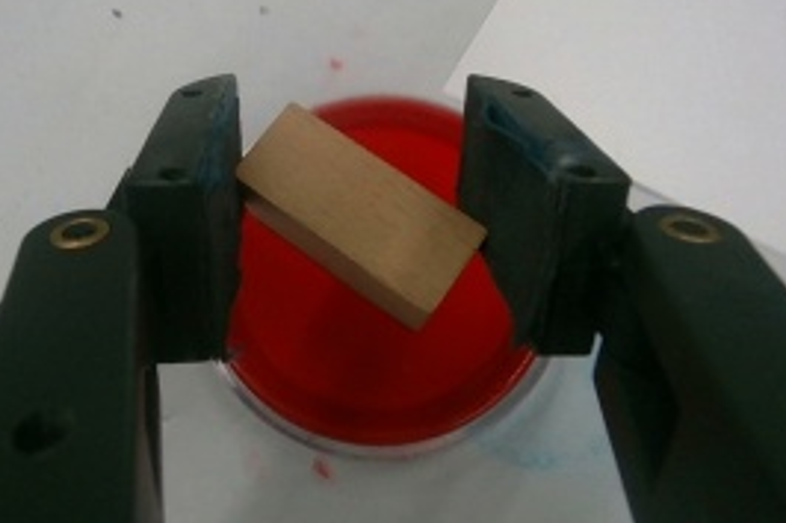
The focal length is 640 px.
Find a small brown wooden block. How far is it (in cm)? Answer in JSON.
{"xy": [364, 217], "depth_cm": 8.6}
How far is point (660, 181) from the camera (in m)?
0.15
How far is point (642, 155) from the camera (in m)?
0.15
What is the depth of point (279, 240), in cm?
14.0
